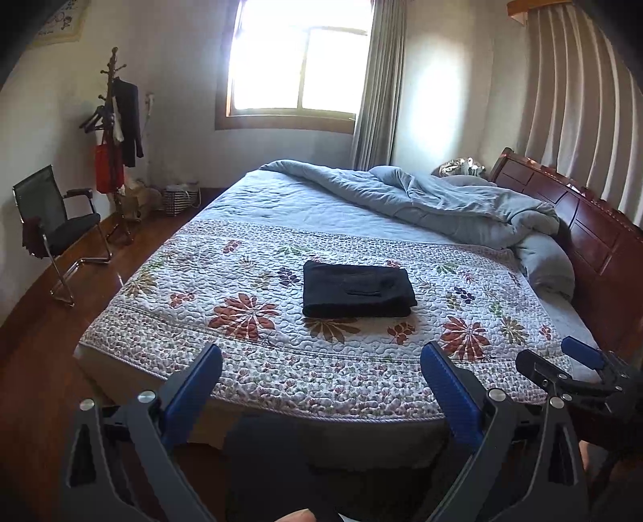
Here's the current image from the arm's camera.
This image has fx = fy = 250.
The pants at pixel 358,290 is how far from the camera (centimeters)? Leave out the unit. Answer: 65.2
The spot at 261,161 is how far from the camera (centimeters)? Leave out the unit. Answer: 218.4
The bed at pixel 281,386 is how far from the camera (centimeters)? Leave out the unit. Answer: 46.0
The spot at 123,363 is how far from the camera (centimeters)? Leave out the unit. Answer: 41.5
